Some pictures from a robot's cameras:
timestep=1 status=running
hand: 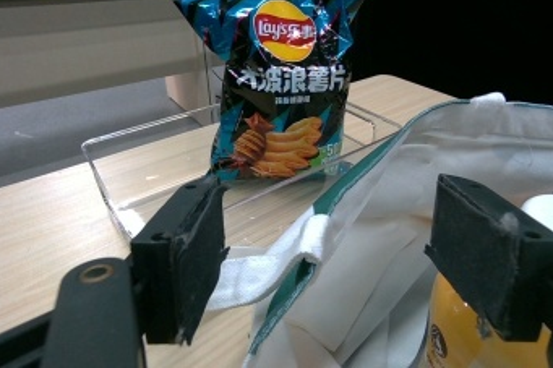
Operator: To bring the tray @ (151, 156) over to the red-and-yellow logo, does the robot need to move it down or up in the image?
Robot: up
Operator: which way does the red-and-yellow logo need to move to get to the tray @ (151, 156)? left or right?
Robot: left
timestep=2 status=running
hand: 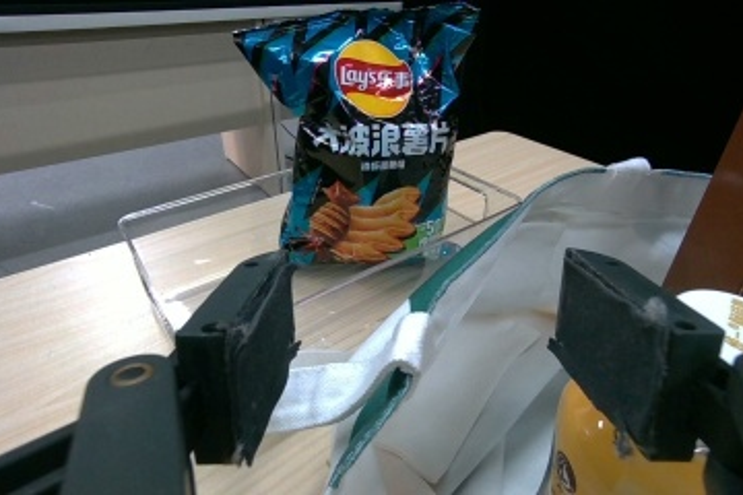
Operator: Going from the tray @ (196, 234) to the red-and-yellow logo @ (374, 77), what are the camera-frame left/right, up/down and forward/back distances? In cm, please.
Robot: 17.5 cm to the right, 10.6 cm up, 11.8 cm back
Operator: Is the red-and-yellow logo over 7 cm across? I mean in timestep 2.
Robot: no
